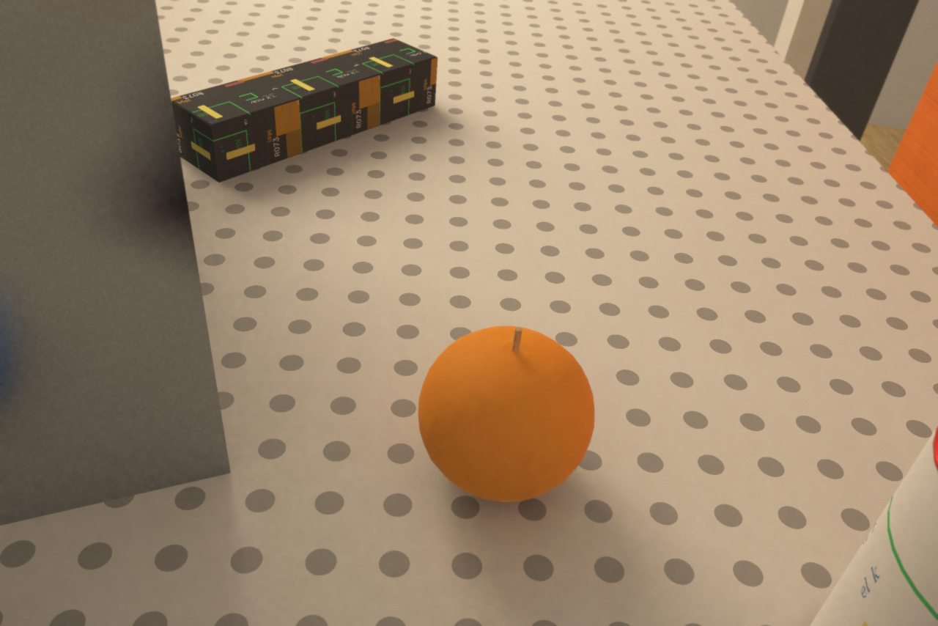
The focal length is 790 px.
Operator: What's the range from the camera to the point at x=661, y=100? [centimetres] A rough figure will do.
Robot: ~64 centimetres.
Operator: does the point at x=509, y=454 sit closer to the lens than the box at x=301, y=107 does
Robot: Yep.
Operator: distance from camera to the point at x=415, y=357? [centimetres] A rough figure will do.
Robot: ~37 centimetres.
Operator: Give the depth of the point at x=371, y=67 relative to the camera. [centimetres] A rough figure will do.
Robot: ~54 centimetres.
